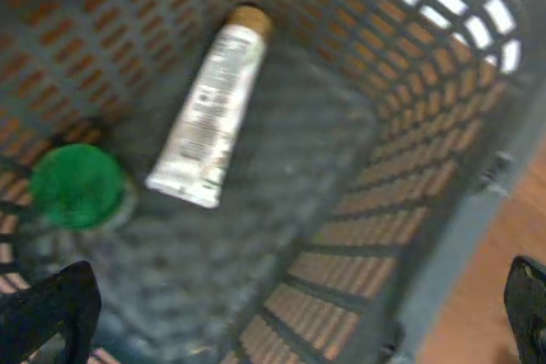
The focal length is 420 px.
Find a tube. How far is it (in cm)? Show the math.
Location: (209, 110)
Edge pixels: (180, 197), (245, 6)
Apparent span = sqrt((245 - 180)^2 + (197 - 6)^2) = 202 px
Physical span: about 21.8 cm
Depth = focal length * physical span / apparent span = 420 * 21.8 / 202 = 45.3 cm
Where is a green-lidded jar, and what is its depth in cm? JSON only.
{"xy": [75, 183], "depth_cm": 32.5}
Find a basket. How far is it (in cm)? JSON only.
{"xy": [508, 73], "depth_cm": 27.7}
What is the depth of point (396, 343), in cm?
18.6
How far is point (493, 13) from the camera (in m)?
0.300
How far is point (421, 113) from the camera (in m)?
0.387
